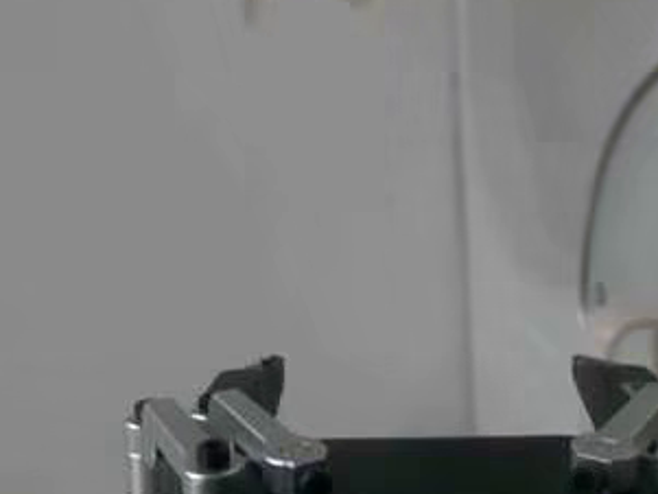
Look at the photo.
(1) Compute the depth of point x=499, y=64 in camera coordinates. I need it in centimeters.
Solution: ~53.5 cm
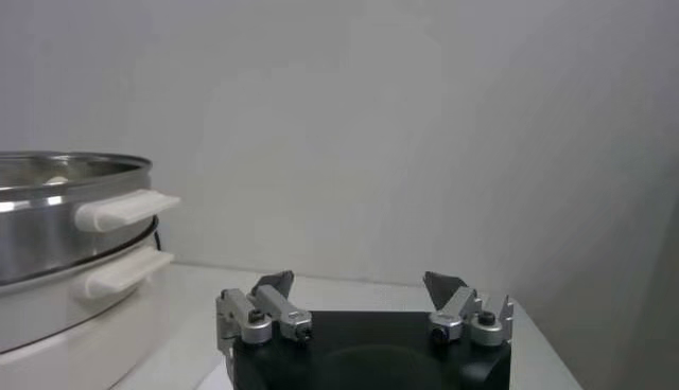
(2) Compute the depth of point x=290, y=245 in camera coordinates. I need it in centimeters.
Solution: ~62.7 cm
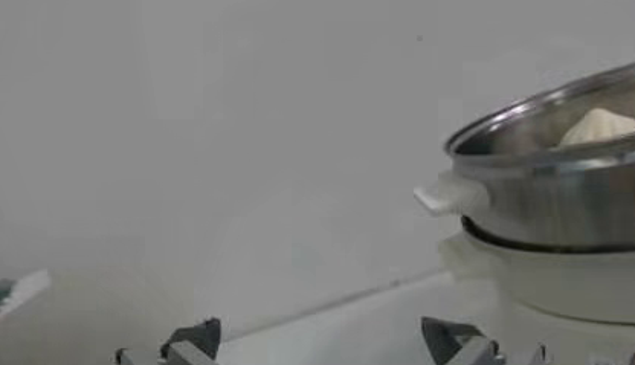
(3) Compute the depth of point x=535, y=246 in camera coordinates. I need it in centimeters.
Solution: ~36.5 cm
